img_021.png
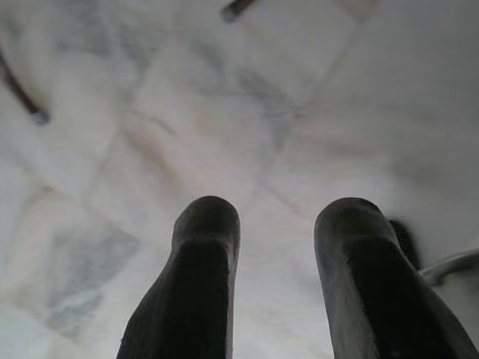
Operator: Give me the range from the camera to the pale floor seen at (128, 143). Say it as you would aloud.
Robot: seven hundred twenty-four millimetres
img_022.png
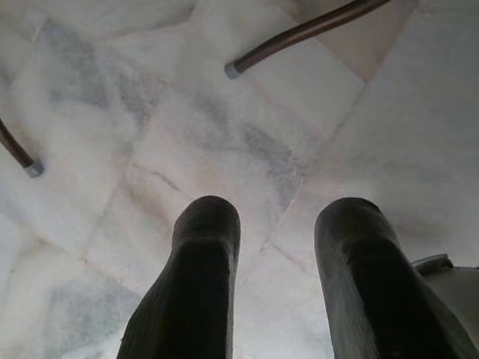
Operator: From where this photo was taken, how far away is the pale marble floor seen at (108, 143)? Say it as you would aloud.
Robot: seven hundred fourteen millimetres
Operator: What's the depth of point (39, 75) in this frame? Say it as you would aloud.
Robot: seven hundred forty-one millimetres
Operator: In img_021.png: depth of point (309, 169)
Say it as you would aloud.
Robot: six hundred forty-seven millimetres
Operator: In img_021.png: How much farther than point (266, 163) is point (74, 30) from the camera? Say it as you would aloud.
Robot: one hundred thirteen millimetres
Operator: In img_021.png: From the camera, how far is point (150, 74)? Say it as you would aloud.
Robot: seven hundred sixteen millimetres
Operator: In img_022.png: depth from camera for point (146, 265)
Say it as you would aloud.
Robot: six hundred ninety-nine millimetres
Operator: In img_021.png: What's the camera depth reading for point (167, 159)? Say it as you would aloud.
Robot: seven hundred two millimetres
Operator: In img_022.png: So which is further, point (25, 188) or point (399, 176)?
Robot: point (25, 188)
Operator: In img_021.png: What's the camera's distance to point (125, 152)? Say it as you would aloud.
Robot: seven hundred twenty-five millimetres
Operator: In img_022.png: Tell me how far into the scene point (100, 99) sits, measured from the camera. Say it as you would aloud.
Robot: seven hundred seventeen millimetres
